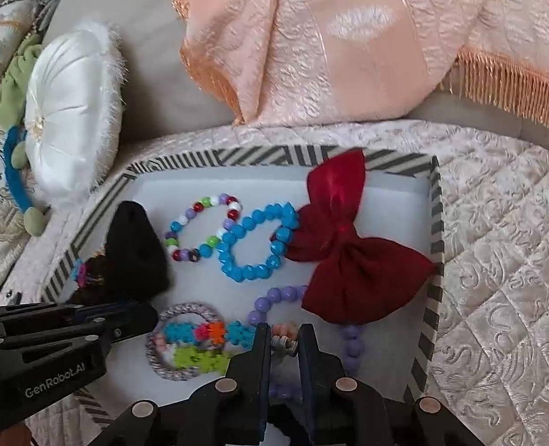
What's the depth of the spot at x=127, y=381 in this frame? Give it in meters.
0.149m
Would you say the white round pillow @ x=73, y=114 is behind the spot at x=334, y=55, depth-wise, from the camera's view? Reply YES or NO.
YES
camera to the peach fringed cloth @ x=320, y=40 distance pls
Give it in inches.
9.1in
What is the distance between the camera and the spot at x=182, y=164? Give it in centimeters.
26.8cm
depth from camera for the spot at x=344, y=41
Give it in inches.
8.5in
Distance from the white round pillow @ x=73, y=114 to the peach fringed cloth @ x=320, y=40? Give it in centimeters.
37.1cm
